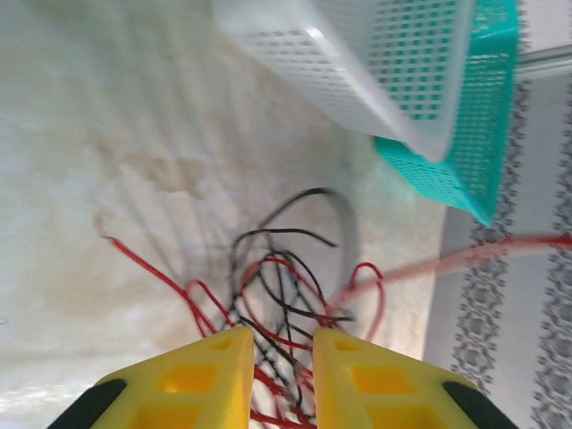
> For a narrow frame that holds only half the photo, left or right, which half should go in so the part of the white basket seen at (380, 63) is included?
right
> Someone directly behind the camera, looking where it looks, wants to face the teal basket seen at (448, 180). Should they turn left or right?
right
